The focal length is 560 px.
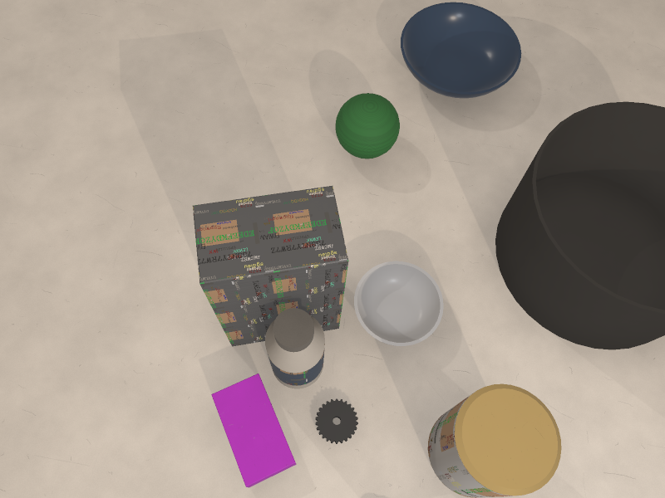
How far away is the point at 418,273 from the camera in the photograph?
53.2 cm

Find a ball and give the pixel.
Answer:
[367,125]

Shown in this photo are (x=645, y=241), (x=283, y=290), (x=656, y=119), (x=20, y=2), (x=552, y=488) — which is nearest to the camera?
(x=283, y=290)

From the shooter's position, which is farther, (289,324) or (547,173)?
(547,173)

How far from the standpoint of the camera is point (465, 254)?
565 millimetres

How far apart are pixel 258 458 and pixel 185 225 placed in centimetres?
24.1

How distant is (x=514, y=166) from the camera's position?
0.610 m

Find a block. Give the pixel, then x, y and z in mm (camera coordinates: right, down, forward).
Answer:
[253,430], at (-66, 150, 466)

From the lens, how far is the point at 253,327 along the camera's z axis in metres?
0.478

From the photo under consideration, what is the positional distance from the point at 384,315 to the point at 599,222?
0.815 ft

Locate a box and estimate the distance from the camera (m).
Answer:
(271, 260), 0.380 m

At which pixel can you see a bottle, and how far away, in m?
(295, 348), 0.408 m

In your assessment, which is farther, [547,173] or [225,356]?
[547,173]

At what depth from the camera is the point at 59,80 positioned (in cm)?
64.0

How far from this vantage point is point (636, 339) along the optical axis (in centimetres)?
49.3

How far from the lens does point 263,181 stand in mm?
593

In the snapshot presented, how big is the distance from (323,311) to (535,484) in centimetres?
20.2

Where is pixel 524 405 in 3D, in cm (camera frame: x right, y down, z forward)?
(13.5, 11.0, 39.7)

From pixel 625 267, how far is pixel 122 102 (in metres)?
0.560

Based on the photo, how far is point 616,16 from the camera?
2.322 ft

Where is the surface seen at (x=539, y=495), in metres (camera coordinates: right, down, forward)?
(0.174, 0.208, 0.474)
